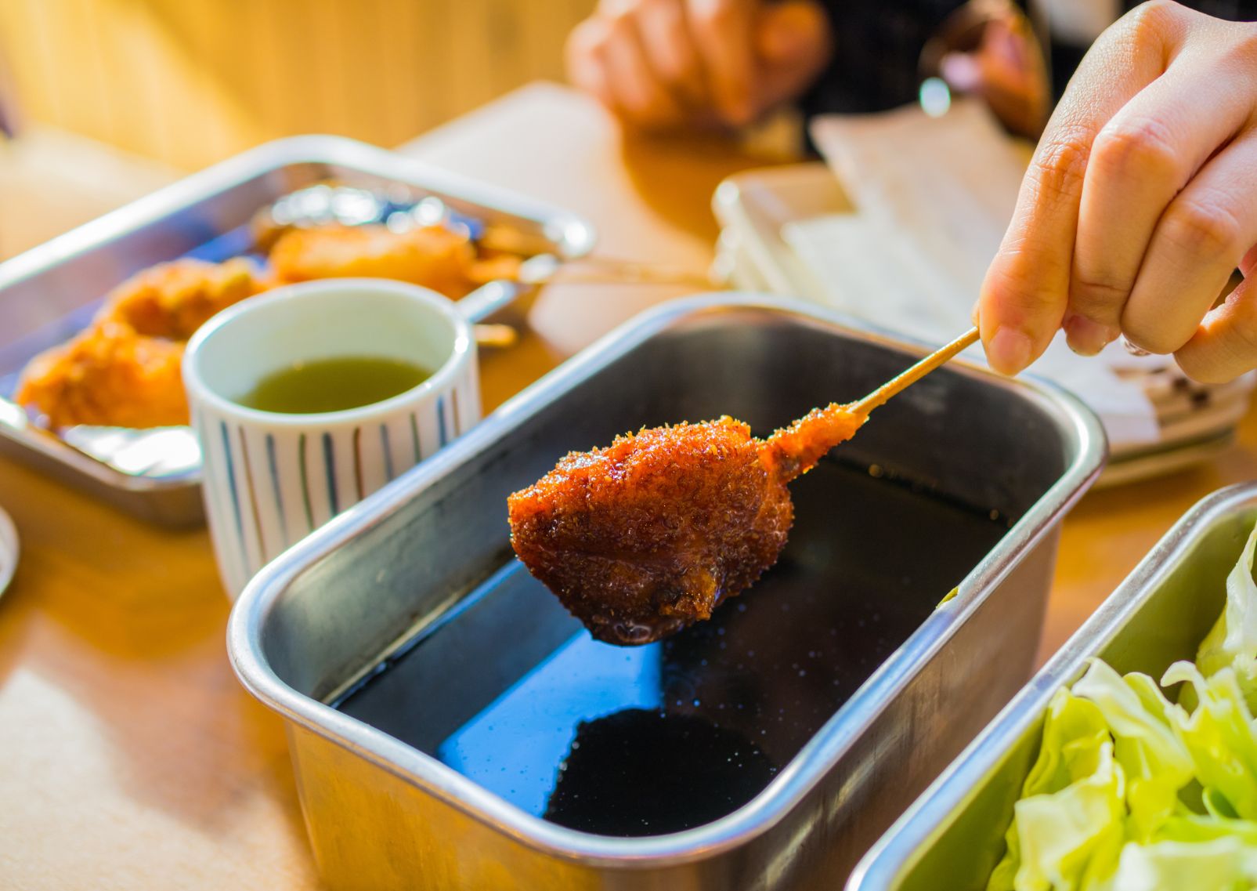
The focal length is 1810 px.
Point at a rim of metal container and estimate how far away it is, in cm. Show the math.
Location: (800, 764)
Edge pixels: (265, 701), (1095, 475)
Size in the image = √((1095 − 265)² + (701 − 475)²) = 860 px
Actual size ≈ 18.1 cm
Depth = focal length × actual size / size in the image = 1810 × 18.1 / 860 = 38.1 cm
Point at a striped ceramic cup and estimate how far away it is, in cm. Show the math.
Location: (330, 444)
Edge pixels: (207, 510), (445, 298)
Size in the image = √((445 − 207)² + (510 − 298)²) = 319 px
Actual size ≈ 8.0 cm
Depth = focal length × actual size / size in the image = 1810 × 8.0 / 319 = 45.4 cm
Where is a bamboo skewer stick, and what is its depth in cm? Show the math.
Location: (915, 373)
Edge pixels: (855, 411), (977, 332)
Size in the image = √((977 − 855)² + (411 − 332)²) = 145 px
Actual size ≈ 3.4 cm
Depth = focal length × actual size / size in the image = 1810 × 3.4 / 145 = 42.4 cm
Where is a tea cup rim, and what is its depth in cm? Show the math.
Location: (346, 291)
Edge pixels: (182, 369), (469, 334)
Size in the image = √((469 − 182)² + (369 − 334)²) = 289 px
Actual size ≈ 7.4 cm
Depth = focal length × actual size / size in the image = 1810 × 7.4 / 289 = 46.3 cm
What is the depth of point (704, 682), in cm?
44.2
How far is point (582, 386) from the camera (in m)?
0.48
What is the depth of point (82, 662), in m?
0.47
